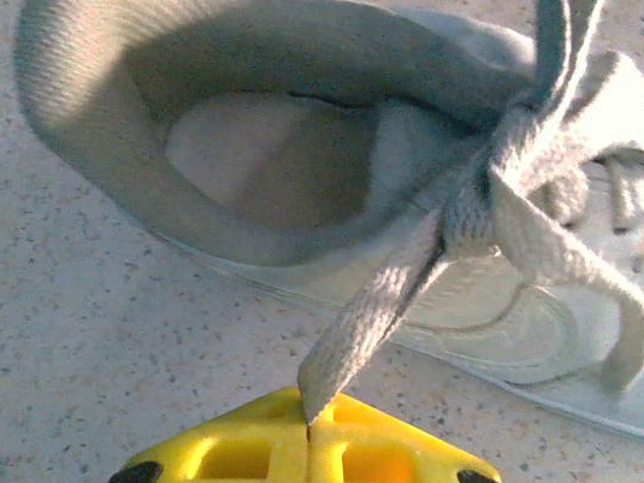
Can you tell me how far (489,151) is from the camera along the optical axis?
3.02 inches

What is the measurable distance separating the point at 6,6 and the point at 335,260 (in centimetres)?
25.5

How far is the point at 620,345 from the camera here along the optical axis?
116 mm

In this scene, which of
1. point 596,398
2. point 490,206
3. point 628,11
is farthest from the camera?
point 628,11

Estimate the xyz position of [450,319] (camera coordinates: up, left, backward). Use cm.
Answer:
(-2.1, -3.4, -12.4)

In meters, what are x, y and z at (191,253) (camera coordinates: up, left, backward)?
(-0.003, 0.031, -0.111)

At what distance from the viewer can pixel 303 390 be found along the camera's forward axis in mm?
78

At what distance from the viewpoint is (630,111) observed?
83 millimetres

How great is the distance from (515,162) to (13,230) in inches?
8.94

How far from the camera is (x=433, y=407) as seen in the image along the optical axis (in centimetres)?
17.9

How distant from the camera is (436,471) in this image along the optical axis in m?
0.06

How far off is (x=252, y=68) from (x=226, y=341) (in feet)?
0.37

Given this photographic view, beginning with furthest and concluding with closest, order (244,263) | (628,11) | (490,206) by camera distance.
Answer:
1. (628,11)
2. (244,263)
3. (490,206)

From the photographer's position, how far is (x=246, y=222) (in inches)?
4.40

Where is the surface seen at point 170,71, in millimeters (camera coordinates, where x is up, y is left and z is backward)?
(44, 39, -120)

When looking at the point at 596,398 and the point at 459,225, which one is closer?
the point at 459,225

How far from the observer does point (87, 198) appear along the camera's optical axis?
8.42 inches

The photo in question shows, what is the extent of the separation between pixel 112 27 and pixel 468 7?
164 millimetres

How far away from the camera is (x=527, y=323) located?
120mm

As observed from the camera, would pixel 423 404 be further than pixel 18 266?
No

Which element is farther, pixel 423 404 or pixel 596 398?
pixel 423 404

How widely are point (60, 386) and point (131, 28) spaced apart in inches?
6.39

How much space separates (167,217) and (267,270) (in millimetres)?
26
